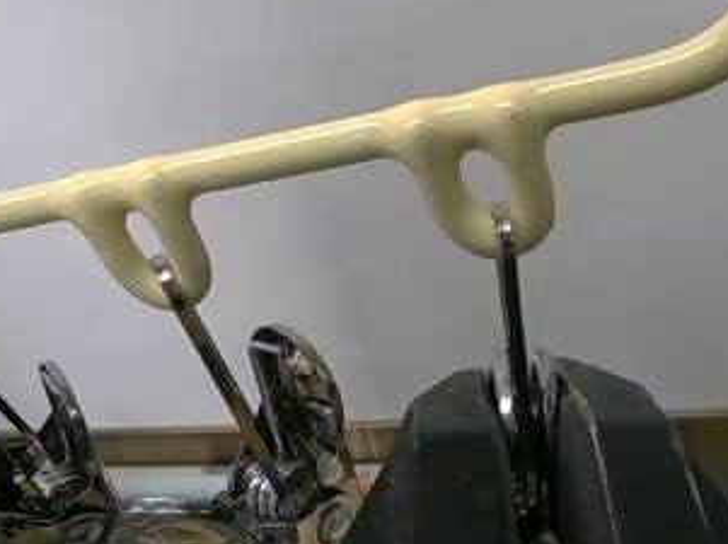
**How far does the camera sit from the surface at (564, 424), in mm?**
86 millimetres.

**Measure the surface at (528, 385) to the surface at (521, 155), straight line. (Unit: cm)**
2.7 centimetres.

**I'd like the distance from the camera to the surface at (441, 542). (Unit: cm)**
6.9 centimetres.

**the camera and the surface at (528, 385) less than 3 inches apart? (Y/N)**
N.

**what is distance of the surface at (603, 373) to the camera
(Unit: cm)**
9.2 centimetres.

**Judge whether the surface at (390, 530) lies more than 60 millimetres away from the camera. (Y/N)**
Y.

